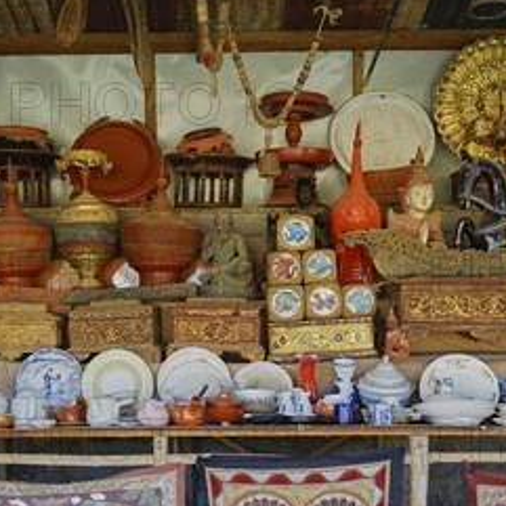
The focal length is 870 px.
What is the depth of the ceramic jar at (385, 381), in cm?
396.3
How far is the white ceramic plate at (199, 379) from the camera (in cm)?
433.6
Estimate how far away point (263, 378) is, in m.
4.36
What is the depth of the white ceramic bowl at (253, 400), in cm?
409.4
